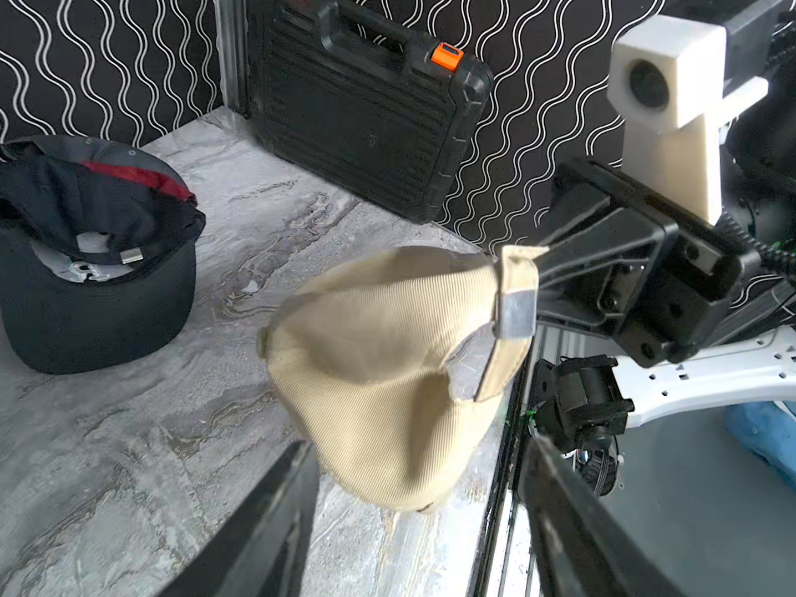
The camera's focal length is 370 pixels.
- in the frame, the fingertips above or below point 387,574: above
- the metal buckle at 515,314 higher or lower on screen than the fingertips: higher
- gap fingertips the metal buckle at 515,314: 77 millimeters
